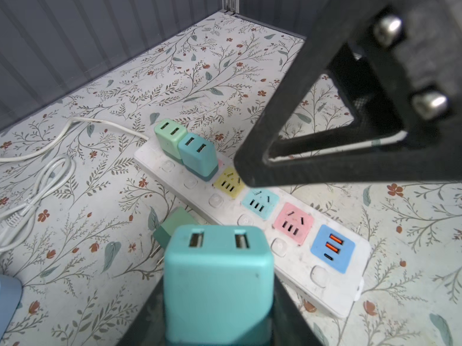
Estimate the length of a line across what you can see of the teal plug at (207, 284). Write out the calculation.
Physical span ≈ 3.8 cm
Opposite edges: (163, 284), (273, 286)
Span in pixels = √((273 − 163)² + (286 − 284)²) = 110 px
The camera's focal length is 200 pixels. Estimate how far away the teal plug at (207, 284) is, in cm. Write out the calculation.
Depth = focal length × physical span / span in pixels = 200 × 3.8 / 110 = 6.9 cm
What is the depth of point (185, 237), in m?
0.079
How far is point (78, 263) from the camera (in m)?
0.245
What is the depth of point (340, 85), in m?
0.117
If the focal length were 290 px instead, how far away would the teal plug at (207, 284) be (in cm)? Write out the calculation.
Depth = focal length × physical span / span in pixels = 290 × 3.8 / 110 = 10.0 cm
